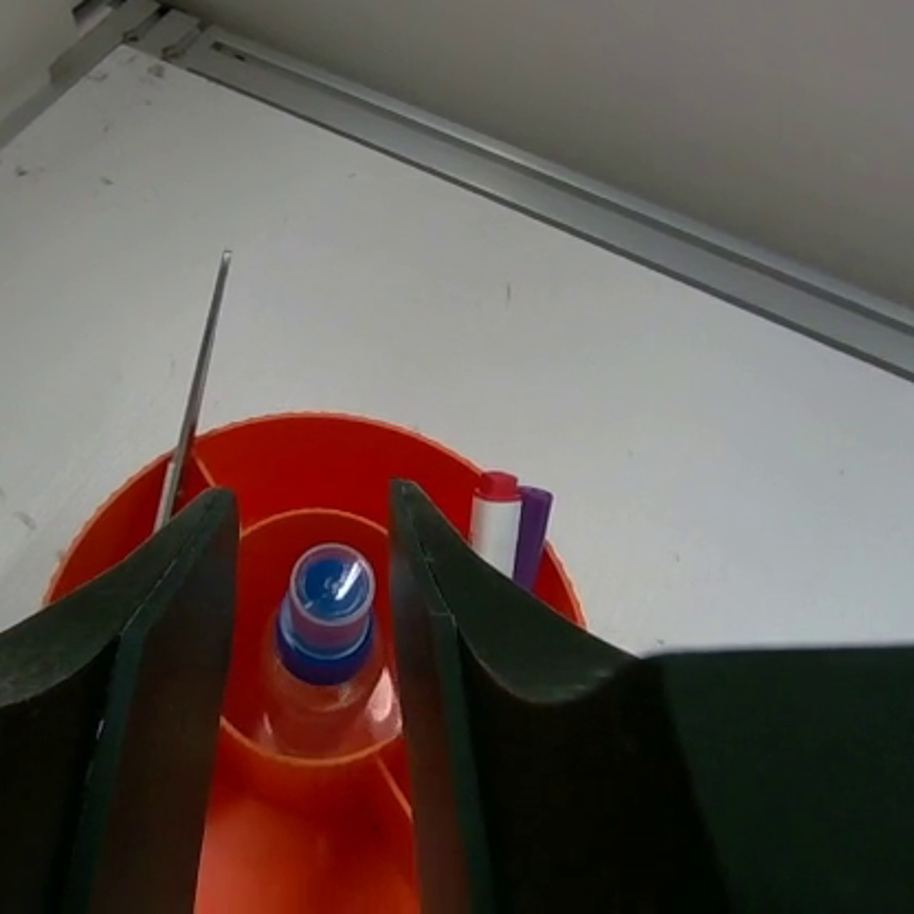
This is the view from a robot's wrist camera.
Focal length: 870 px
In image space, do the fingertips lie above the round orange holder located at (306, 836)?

yes

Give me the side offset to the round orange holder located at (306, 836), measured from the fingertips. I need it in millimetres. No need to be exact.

6 millimeters left

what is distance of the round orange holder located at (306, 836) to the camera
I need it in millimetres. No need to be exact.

approximately 275 millimeters

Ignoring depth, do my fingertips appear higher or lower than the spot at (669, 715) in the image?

higher

